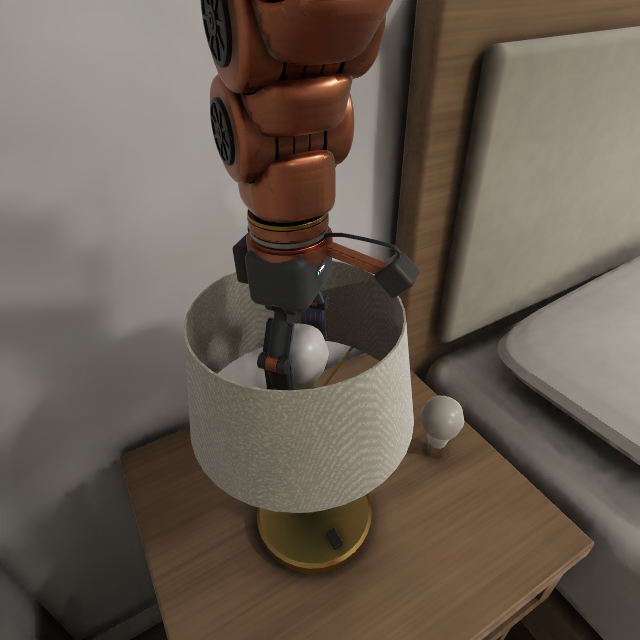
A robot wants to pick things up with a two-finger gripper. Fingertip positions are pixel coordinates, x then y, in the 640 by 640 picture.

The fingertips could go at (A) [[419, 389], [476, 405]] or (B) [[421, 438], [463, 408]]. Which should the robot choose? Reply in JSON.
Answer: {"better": "B", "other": "misses"}

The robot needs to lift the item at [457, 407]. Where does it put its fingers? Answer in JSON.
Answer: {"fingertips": [[412, 413], [470, 429]]}

